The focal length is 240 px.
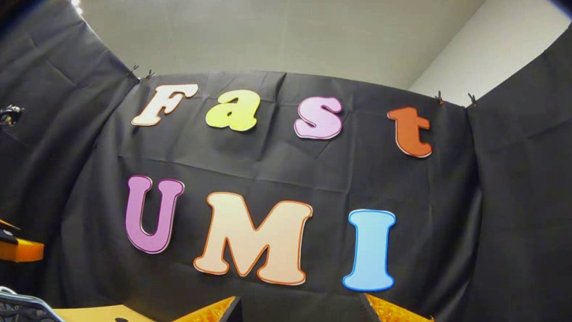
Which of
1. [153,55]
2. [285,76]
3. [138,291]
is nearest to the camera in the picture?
[138,291]

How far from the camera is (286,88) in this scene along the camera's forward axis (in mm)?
1048

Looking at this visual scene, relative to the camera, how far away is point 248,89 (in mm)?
1053

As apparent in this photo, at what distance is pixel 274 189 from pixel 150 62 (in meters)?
2.954

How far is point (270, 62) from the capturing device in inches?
98.35

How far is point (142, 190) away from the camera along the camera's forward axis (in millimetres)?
759

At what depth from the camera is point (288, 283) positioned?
60.2 cm

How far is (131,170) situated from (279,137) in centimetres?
62.8

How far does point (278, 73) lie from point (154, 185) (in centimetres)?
81.6

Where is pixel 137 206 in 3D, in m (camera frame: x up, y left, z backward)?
(-0.168, 0.559, -0.728)

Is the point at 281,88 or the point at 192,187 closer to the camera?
the point at 192,187

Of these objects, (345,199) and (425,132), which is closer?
(345,199)

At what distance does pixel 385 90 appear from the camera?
1.036 metres

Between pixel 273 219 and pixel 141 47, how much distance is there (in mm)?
2976

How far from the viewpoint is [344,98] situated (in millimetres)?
999

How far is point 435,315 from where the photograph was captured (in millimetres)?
552

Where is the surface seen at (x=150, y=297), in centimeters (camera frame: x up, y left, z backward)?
(-52.2, 50.7, -59.3)
